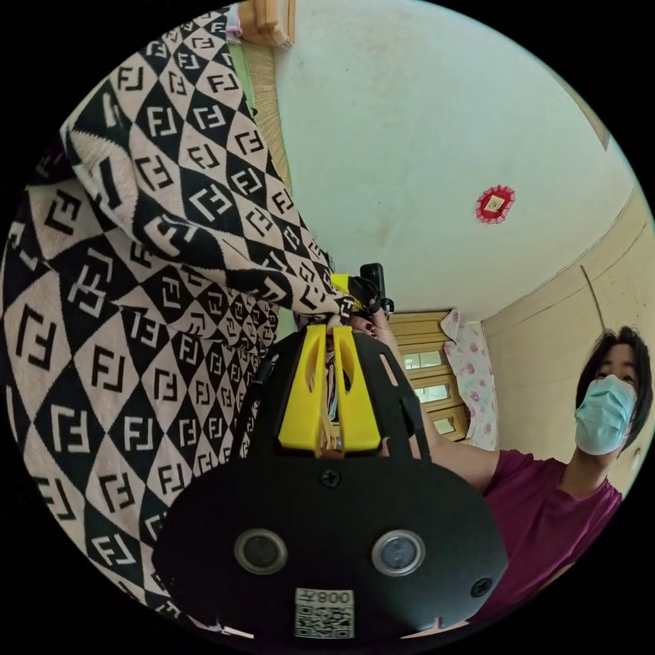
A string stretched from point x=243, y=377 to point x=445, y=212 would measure 1.25 m.
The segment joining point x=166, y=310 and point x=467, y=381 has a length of 2.49 m.
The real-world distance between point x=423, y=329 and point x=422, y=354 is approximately 0.30 m.
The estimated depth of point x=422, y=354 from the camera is 2.09 m.
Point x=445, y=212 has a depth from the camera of 0.86 m.
